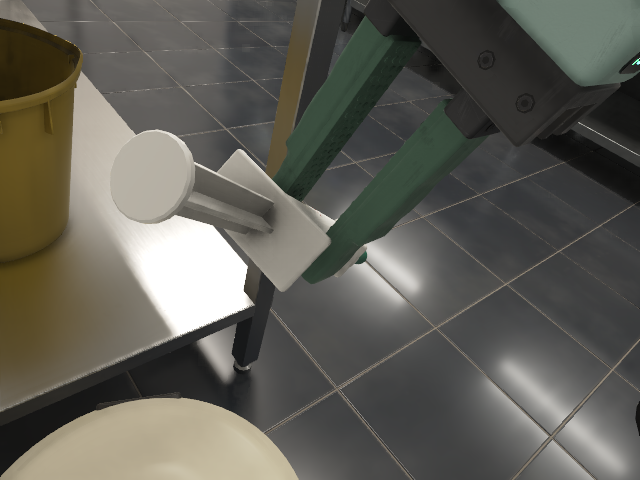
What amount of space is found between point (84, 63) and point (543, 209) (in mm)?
1642

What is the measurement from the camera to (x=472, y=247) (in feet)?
4.44

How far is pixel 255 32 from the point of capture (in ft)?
7.54

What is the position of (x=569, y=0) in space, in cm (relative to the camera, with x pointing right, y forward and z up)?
(5.5, 10.6, 5.3)

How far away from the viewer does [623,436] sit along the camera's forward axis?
97.1 centimetres

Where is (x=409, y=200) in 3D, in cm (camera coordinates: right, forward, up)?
(3.1, 16.7, 1.4)

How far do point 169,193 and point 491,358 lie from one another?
105.7 cm

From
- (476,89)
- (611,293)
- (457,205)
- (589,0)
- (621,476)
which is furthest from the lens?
(457,205)

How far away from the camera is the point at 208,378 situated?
33.70 inches

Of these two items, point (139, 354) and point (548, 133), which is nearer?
point (548, 133)

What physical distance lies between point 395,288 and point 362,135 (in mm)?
758

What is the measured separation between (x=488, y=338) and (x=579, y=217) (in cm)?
79.4

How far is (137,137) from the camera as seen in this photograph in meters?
0.12

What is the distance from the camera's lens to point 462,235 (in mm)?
1388

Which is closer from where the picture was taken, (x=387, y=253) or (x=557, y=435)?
(x=557, y=435)

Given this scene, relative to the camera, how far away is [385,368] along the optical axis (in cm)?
96.3

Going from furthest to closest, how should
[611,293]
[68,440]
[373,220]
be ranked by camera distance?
1. [611,293]
2. [68,440]
3. [373,220]

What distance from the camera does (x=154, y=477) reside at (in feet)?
1.15

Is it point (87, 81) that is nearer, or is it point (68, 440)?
point (68, 440)

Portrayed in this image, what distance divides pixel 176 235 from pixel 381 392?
479 mm

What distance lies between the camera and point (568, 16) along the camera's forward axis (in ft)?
0.35

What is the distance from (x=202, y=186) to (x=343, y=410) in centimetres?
80.7

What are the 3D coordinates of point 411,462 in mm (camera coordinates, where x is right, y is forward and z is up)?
(157, 824, -381)
